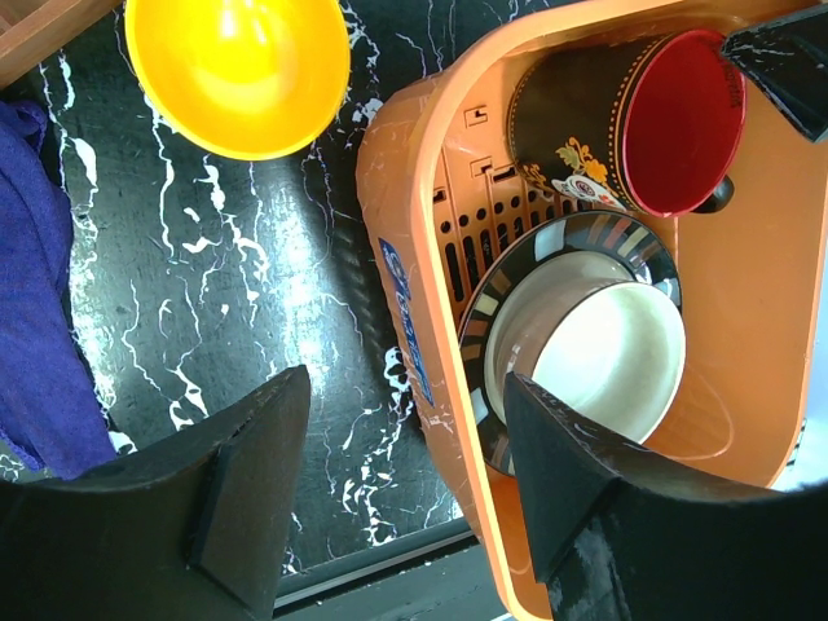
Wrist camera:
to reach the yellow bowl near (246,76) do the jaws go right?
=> no
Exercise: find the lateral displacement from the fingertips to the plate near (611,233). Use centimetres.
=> 15 cm right
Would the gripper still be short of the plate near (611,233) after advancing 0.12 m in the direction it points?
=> yes
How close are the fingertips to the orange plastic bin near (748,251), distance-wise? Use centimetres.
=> roughly 33 cm
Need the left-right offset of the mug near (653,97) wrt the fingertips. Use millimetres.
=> 156 mm right
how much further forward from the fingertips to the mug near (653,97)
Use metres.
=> roughly 0.24 m
